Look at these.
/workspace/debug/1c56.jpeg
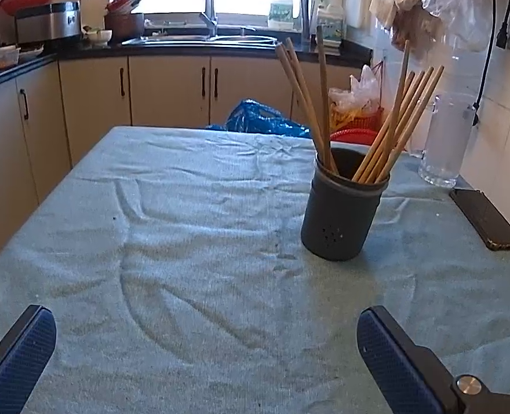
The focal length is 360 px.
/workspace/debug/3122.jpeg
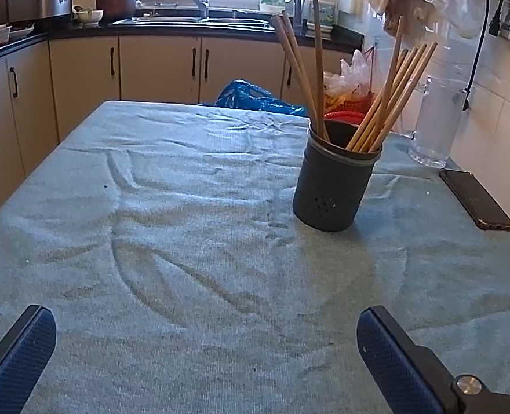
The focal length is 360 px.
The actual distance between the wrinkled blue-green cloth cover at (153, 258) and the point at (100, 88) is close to 56.7 in.
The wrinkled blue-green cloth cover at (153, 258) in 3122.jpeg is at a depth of 12.3 in.
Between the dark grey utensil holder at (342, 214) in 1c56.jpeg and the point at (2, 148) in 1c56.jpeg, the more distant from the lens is the point at (2, 148) in 1c56.jpeg.
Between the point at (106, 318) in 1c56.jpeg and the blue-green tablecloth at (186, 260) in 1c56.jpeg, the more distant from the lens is the blue-green tablecloth at (186, 260) in 1c56.jpeg.
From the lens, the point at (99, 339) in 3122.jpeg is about 9.0 in away.
